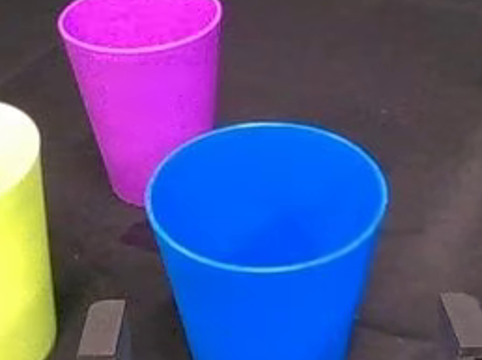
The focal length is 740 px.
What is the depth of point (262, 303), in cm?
17.7
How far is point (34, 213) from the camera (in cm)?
21.5
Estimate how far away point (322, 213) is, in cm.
22.6
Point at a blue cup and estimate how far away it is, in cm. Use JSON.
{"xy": [268, 211], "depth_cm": 23.4}
